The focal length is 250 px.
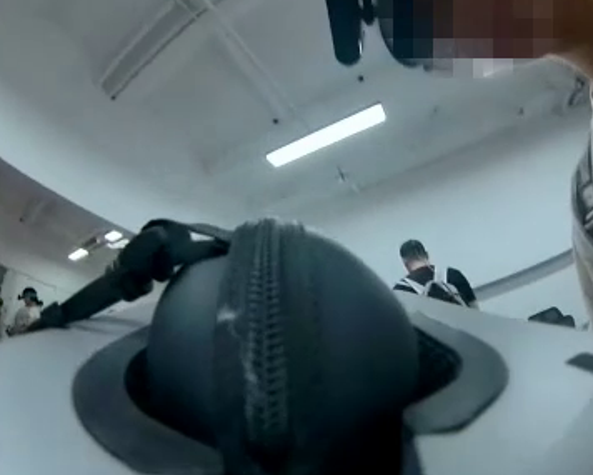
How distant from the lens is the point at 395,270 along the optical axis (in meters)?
2.959

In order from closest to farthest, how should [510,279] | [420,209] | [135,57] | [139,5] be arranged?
[139,5] → [135,57] → [510,279] → [420,209]

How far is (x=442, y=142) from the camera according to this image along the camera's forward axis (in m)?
2.826

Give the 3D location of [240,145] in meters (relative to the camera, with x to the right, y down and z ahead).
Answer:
(-0.722, -1.149, 3.004)

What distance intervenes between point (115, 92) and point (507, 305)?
15.498 feet

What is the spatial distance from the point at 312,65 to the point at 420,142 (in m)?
1.765

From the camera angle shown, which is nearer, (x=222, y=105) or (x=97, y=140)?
(x=97, y=140)

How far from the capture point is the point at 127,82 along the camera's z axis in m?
1.920

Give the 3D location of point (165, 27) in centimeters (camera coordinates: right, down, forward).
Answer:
(-118.4, -177.3, 154.5)

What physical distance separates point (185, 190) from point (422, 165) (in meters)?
3.113

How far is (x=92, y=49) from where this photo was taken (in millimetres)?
1671

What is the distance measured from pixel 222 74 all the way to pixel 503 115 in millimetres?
3499

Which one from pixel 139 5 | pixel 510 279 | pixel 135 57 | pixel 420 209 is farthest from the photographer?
pixel 420 209

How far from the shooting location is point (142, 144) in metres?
2.418

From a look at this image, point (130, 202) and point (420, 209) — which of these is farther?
point (420, 209)

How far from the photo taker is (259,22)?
164.3cm

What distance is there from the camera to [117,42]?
1668 millimetres

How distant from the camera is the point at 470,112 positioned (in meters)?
2.458

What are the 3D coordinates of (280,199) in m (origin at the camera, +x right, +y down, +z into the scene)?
(-0.231, -0.548, 3.614)

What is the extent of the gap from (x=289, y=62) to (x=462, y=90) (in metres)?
2.002

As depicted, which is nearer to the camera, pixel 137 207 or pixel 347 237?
pixel 137 207

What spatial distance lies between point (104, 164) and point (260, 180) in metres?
2.026

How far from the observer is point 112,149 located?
2.093m
